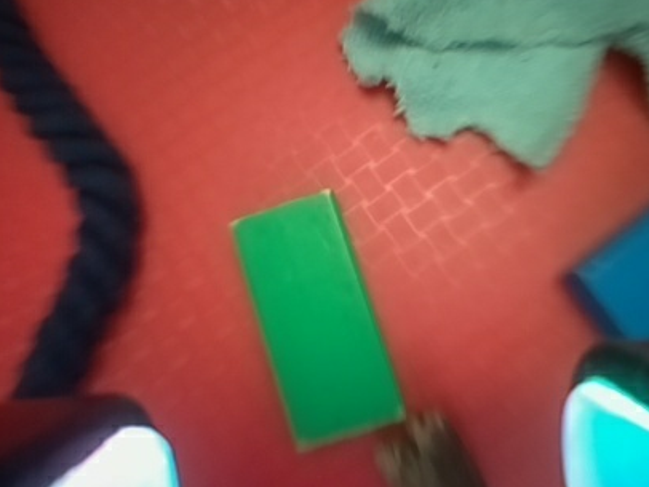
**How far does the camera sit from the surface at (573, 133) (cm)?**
15.8 centimetres.

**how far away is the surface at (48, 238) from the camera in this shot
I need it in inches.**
6.9 inches.

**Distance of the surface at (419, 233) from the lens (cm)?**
16.1 centimetres.

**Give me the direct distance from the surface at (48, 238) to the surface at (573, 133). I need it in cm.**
17.1 centimetres.

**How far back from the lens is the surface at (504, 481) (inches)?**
5.8 inches.

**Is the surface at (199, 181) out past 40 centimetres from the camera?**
No.

